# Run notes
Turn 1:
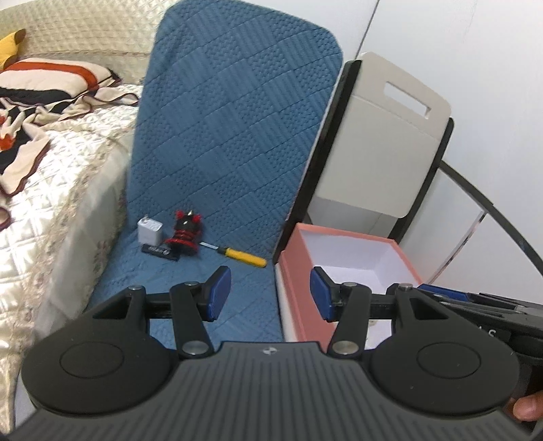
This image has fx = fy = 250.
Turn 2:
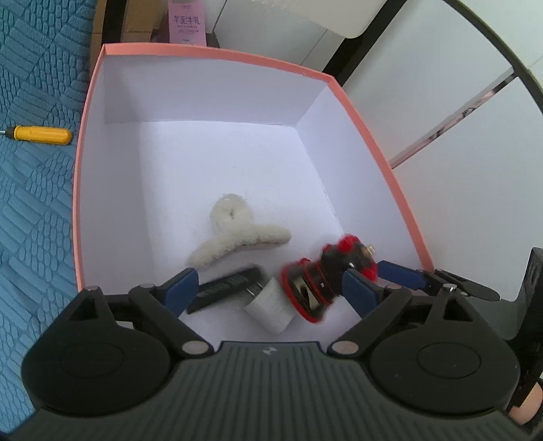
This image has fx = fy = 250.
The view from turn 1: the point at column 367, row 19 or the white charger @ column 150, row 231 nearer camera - The white charger @ column 150, row 231
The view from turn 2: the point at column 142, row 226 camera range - 23.8 cm
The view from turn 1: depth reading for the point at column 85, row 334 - 5.4 cm
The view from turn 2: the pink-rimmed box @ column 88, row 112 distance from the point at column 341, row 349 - 21.6 cm
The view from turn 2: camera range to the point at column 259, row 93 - 31.7 cm
